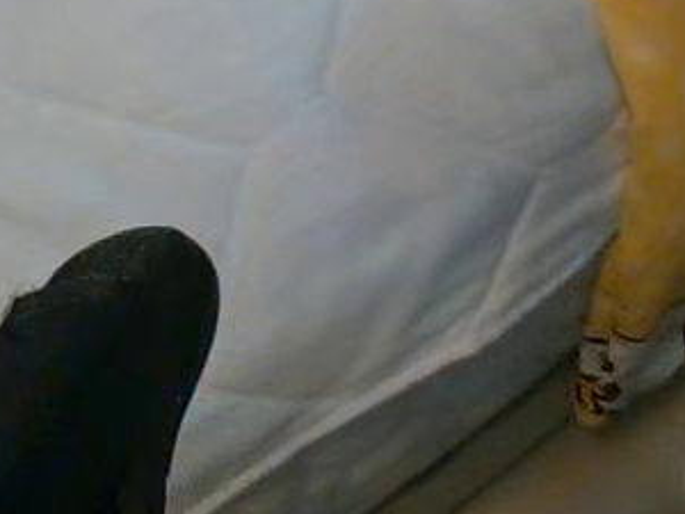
From the camera, the spot at x=578, y=204 is more distant than the spot at x=131, y=384 by 0.290 m.
Between the spot at x=240, y=277 and the spot at x=284, y=55, the distance is 0.082 m.
Measured from the camera, the spot at x=240, y=277 is 0.337 m away.
